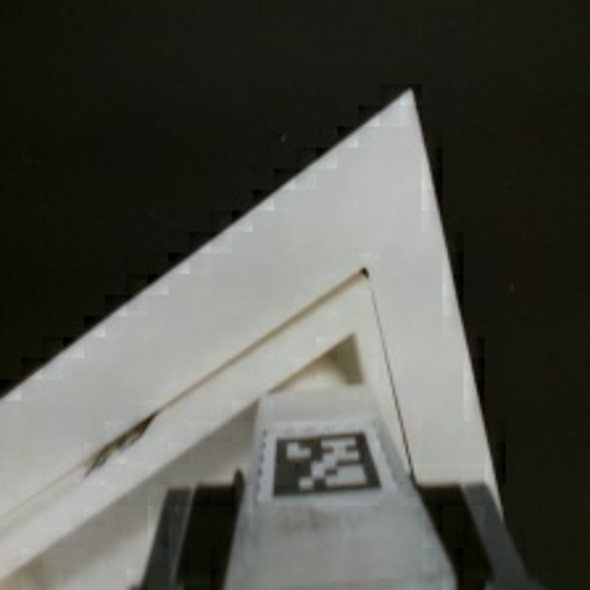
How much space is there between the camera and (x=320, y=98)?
14.2cm

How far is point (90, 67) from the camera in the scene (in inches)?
5.93

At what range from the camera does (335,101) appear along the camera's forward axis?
0.141m

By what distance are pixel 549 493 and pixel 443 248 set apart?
0.073 metres

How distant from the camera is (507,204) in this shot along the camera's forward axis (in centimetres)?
13.8

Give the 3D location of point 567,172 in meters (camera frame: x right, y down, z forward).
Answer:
(0.087, -0.021, 0.135)

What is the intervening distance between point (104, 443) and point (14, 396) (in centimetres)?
3.2

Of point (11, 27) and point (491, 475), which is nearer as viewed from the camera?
point (491, 475)

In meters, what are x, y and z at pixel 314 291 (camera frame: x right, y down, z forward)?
(0.004, 0.000, 0.120)

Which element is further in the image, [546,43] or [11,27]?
[11,27]

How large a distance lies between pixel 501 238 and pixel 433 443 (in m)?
0.049

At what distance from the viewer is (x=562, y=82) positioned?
13.2cm

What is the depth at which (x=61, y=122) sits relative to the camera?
154 mm

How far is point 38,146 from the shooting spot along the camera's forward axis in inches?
6.14

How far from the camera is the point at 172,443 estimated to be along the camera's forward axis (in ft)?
0.397

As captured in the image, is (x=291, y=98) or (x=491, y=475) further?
(x=291, y=98)

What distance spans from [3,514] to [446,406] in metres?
0.146

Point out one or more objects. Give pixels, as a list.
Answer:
- held leg [322, 467]
